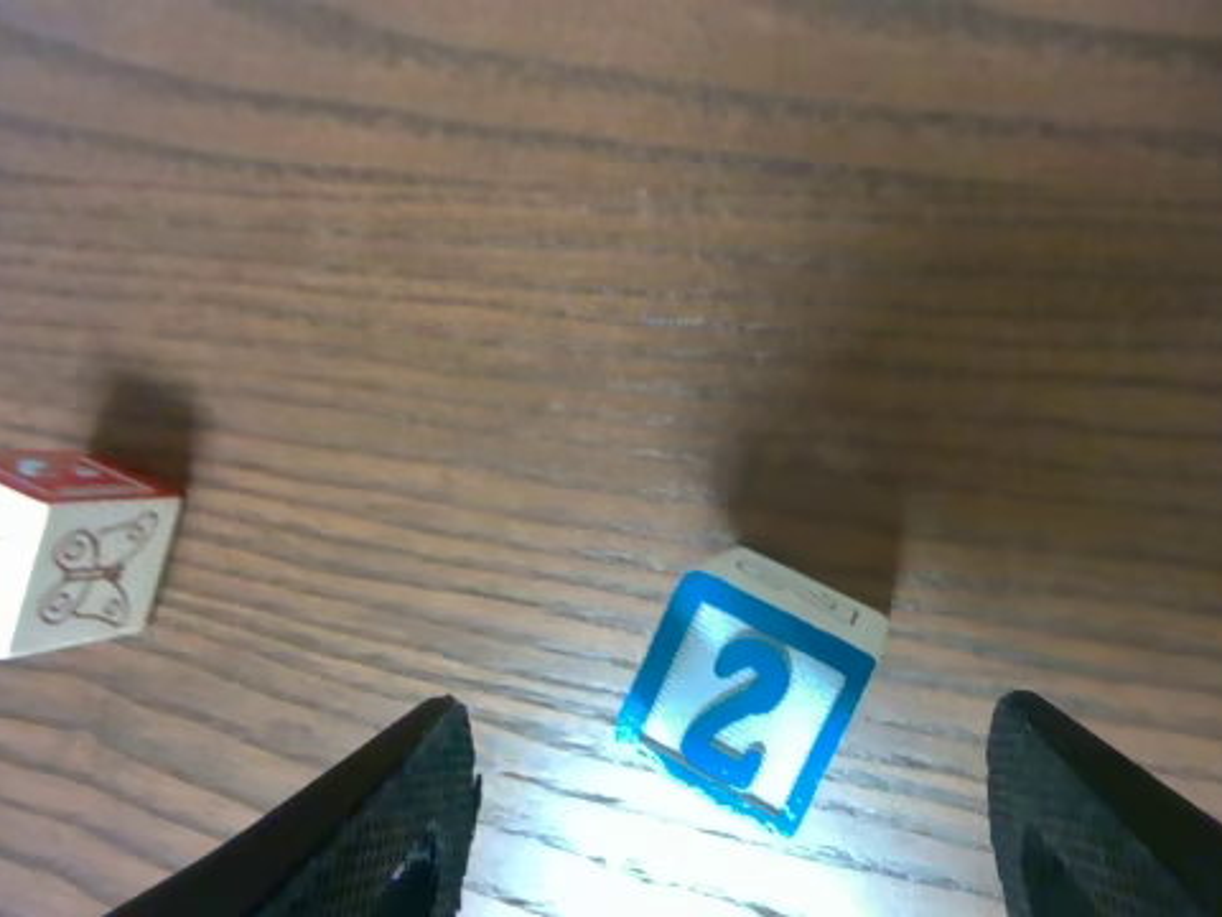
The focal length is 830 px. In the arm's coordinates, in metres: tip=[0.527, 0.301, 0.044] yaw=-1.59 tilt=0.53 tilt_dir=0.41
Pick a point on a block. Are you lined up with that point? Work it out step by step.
Block: pixel (42, 523)
Where the gripper would land: (750, 720)
Error right in the image ≈ -0.129 m
Error up in the image ≈ 0.026 m
Image right, in the arm's axes = (cos(yaw), sin(yaw)) = (cos(-1.59), sin(-1.59)) = (-0.019, -1.000)
Image up, in the arm's axes = (-sin(yaw), cos(yaw)) = (1.000, -0.019)
Move = error right × image right + error up × image up = -0.129 × (-0.019, -1.000) + 0.026 × (1.000, -0.019) = (0.028, 0.129) m
New position = tip + move = (0.527, 0.301) + (0.028, 0.129) = (0.555, 0.430) m
Length of the move = √(0.028² + 0.129²) = 0.132 m
Lined up (within 0.02 m)? 0.132 ≥ 0.02, so no
